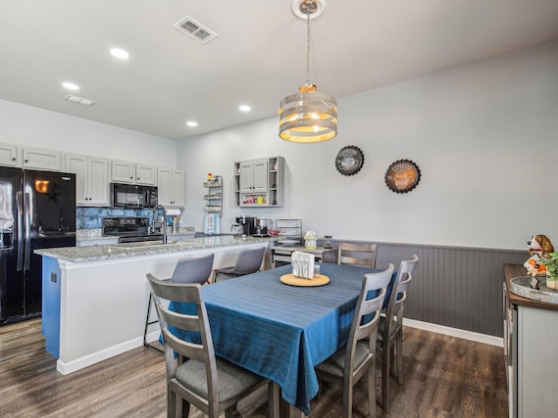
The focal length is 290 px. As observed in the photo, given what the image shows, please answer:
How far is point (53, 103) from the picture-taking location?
4318 mm

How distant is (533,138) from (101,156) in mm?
6167

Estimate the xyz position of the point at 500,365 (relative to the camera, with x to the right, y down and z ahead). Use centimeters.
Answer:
(195, 138, 254)

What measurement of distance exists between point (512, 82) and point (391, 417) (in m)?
3.29

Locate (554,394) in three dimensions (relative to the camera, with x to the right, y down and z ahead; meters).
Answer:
(1.37, 0.92, 1.42)

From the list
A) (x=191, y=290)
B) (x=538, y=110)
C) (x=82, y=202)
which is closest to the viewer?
(x=191, y=290)

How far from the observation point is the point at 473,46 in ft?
9.25

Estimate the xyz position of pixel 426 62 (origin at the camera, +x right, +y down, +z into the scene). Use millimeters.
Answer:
(1587, -1585, 3116)

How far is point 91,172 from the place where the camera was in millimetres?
4854

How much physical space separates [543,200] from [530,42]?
152 centimetres

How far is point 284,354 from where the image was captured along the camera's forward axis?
1.32 m

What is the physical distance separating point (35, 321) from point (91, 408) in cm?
243

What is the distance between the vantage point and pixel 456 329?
3.17 m

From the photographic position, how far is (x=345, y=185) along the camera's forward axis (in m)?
4.08

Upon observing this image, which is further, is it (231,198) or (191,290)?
(231,198)

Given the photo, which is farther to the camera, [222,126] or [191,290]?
[222,126]

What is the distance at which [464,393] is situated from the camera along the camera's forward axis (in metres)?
2.14

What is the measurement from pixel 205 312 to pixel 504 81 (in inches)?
142

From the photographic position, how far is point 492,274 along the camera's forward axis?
298 centimetres

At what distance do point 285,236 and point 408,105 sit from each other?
2408mm

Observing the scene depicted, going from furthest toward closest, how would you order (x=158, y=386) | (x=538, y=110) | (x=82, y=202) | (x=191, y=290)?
(x=82, y=202) > (x=538, y=110) > (x=158, y=386) > (x=191, y=290)

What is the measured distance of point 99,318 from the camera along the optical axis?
2.61 metres

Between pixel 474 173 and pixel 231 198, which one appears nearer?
pixel 474 173
